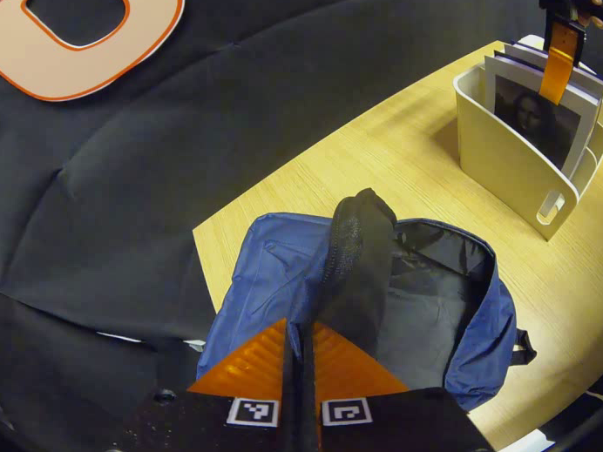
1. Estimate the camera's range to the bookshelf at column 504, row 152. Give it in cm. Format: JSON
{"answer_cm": 29.4}
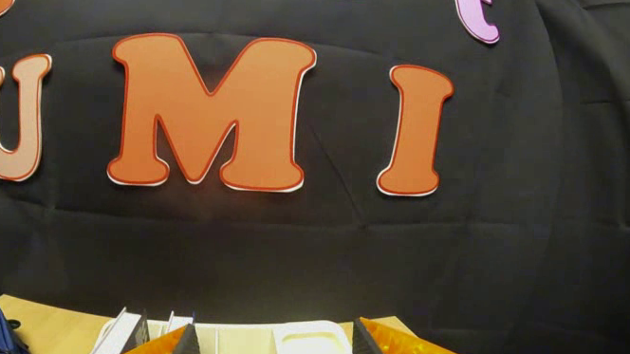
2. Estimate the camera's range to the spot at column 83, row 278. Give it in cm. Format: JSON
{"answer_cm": 50.1}
